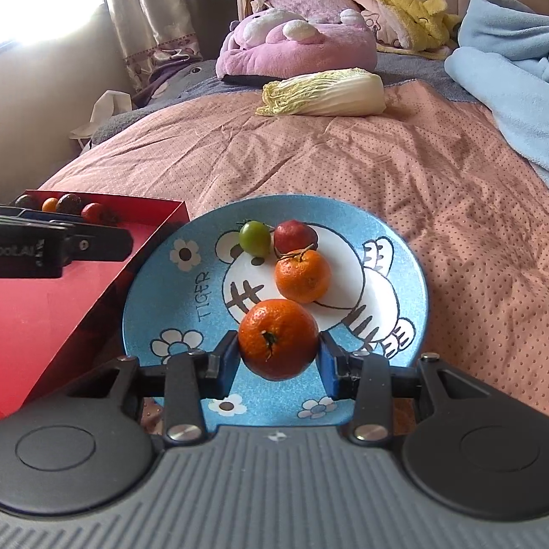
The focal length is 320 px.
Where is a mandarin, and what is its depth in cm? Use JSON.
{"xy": [277, 344], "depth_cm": 12.3}
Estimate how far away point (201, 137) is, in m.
0.44
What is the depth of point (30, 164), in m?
1.00
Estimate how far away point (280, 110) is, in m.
0.46
